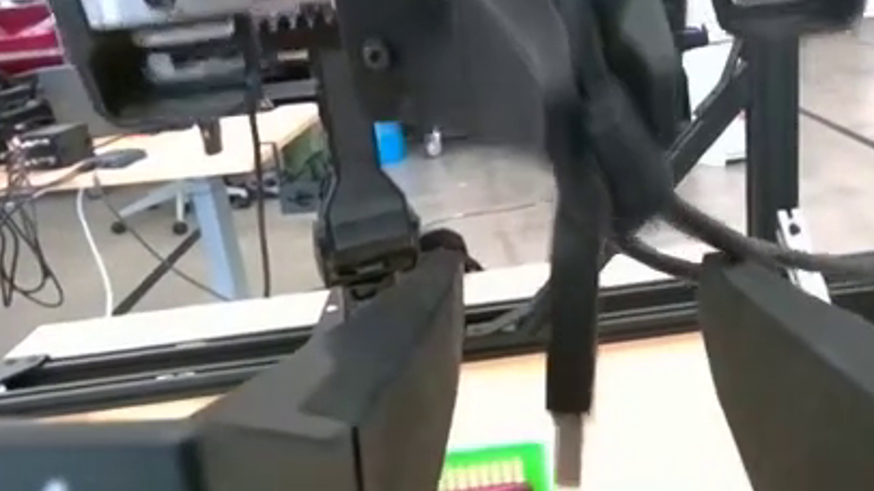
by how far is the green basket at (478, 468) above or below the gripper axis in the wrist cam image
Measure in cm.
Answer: Down: 25.5 cm.
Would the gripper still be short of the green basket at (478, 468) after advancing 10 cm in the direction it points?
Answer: Yes.
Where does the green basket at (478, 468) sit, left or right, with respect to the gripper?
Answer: Left.
